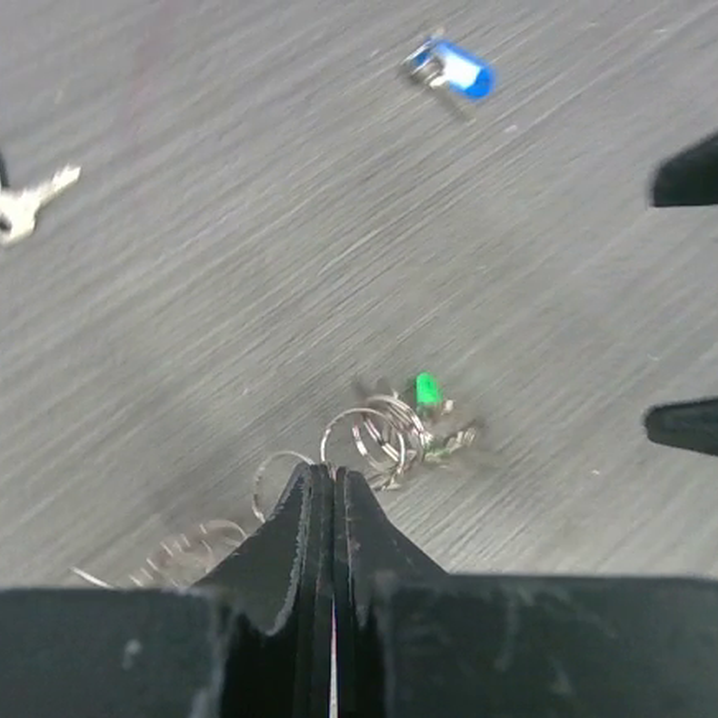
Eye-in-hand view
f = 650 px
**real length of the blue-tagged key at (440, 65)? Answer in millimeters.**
49 millimeters

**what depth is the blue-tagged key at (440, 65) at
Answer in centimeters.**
37.5 centimeters

